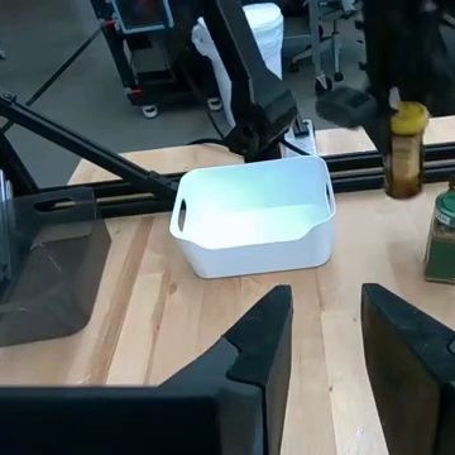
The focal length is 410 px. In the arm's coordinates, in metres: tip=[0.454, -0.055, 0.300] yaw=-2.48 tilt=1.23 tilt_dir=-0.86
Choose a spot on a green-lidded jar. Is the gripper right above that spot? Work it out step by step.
Green-lidded jar: at (451, 236)
Going straight down, the gripper lands: below the image
Gap right in the image ≈ 0.134 m
Gap up in the image ≈ 0.248 m
Image right, in the arm's axes = (cos(yaw), sin(yaw)) = (cos(-2.48), sin(-2.48)) = (-0.789, -0.614)
Image up, in the arm's axes = (-sin(yaw), cos(yaw)) = (0.614, -0.789)
Move = gap right × image right + gap up × image up = 0.134 × (-0.789, -0.614) + 0.248 × (0.614, -0.789) = (0.047, -0.278) m
Target = tip + move = (0.454, -0.055) + (0.047, -0.278) = (0.501, -0.333) m
Length of the move = √(0.047² + (-0.278)²) = 0.282 m
Lined up (within 0.02 m)? 0.282 ≥ 0.02, so no
